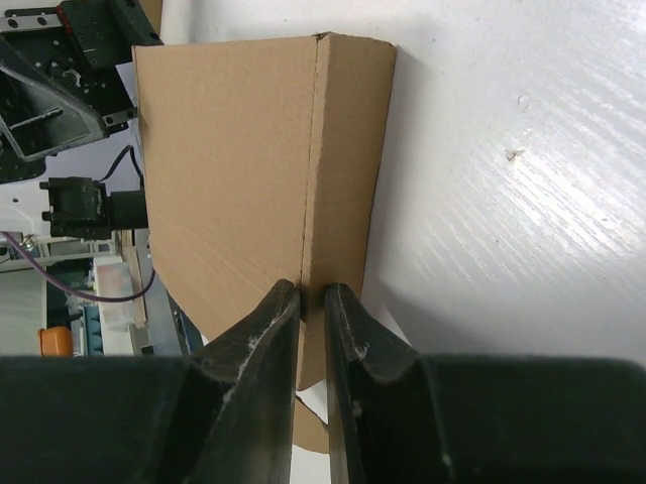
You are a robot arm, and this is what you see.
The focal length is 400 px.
Question: Which one is more distant from the lens: point (x=375, y=295) or point (x=508, y=119)?
Answer: Of the pair point (x=375, y=295) and point (x=508, y=119), the one farther out is point (x=375, y=295).

Question: Which one is more distant from the lens: point (x=222, y=169) or point (x=276, y=408)?
Answer: Of the pair point (x=222, y=169) and point (x=276, y=408), the one farther out is point (x=222, y=169).

Question: Which one is more distant from the lens: point (x=18, y=279) or point (x=180, y=112)?
Answer: Of the pair point (x=18, y=279) and point (x=180, y=112), the one farther out is point (x=18, y=279).

Question: Find out if point (x=470, y=295) is farther than 28 cm from the camera
Answer: no

